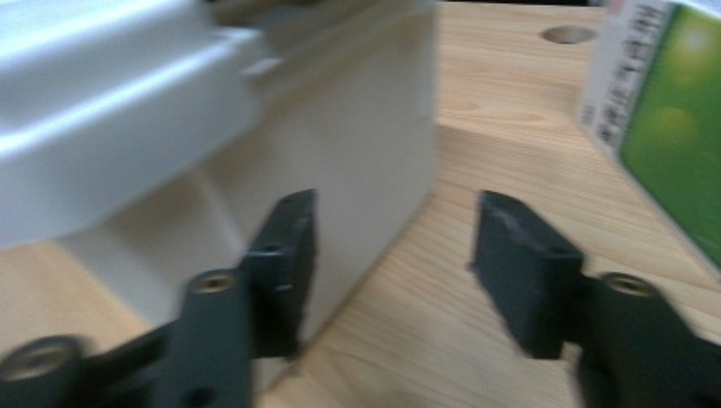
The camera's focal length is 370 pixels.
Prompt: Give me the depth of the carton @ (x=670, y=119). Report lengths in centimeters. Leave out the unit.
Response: 17.5

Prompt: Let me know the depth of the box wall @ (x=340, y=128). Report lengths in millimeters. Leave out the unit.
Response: 132

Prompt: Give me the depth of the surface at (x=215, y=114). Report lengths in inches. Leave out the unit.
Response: 3.2

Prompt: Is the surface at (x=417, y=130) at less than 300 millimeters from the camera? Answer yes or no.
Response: Yes.

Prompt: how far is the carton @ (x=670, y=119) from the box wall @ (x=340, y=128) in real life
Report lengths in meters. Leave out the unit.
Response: 0.161

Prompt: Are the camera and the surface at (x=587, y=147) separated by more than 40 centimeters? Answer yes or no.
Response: No.

